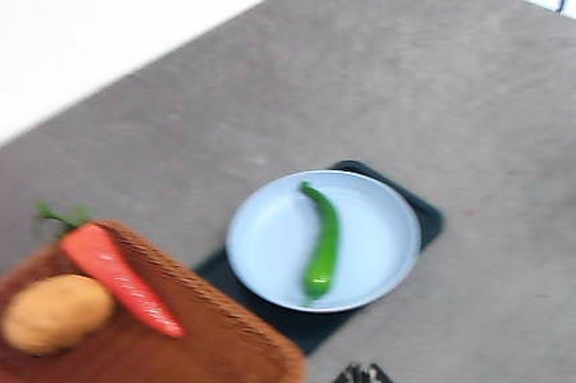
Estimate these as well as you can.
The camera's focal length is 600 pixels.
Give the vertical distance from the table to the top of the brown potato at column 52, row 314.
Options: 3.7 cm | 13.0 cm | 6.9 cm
6.9 cm
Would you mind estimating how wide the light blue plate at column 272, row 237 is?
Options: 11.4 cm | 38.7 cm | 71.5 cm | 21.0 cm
21.0 cm
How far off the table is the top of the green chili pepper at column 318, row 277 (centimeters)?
2.0 cm
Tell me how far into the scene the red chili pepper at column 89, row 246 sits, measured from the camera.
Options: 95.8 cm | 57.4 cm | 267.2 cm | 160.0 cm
57.4 cm
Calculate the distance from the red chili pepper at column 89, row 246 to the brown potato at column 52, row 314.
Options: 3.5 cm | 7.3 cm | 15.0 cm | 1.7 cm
7.3 cm
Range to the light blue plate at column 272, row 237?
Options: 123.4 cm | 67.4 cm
67.4 cm
